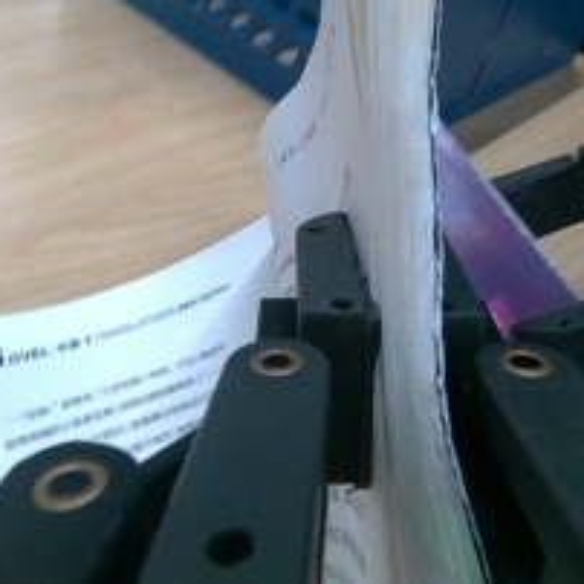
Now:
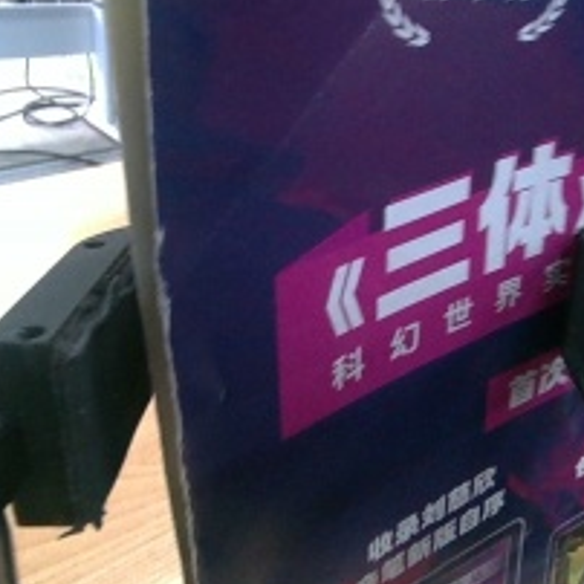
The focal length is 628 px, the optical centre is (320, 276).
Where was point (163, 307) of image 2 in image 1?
moved
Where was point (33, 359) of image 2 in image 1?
on the gripper
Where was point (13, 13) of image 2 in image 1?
out of view
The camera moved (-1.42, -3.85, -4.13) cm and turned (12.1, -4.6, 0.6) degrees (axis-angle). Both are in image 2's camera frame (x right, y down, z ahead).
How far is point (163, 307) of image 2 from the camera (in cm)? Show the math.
Match in image 1: it moved, so can't triangulate
Estimated depth ≈ 7.0 cm
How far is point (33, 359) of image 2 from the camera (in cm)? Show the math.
Match in image 1: it moves with the camera, so can't triangulate
Estimated depth ≈ 7.0 cm
